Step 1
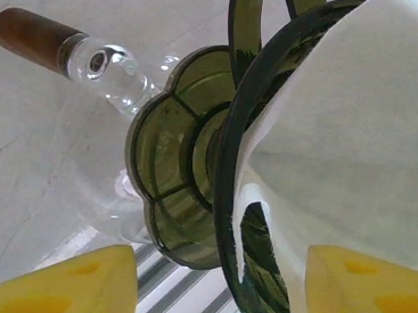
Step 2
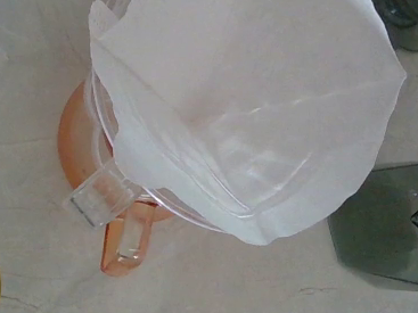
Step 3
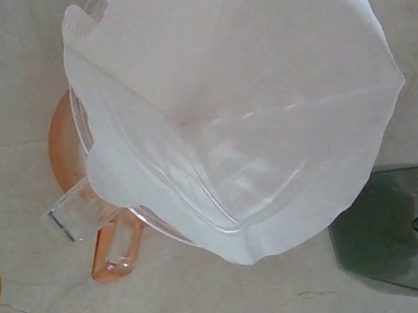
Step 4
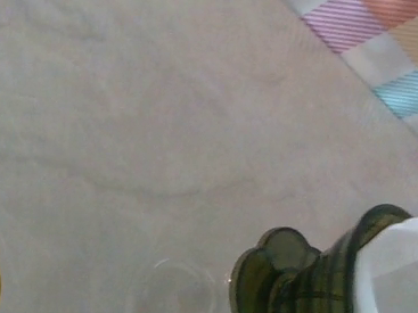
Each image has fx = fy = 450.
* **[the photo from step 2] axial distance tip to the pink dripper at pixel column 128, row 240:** 10.8 centimetres
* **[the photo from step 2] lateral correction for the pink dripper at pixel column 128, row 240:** left by 4.7 centimetres
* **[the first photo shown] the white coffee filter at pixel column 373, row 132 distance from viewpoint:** 11.7 centimetres
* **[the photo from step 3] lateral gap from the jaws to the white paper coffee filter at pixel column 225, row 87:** right by 0.2 centimetres
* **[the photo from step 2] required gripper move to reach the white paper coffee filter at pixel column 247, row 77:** right by 1.2 centimetres, then up by 0.1 centimetres, then forward by 10.0 centimetres
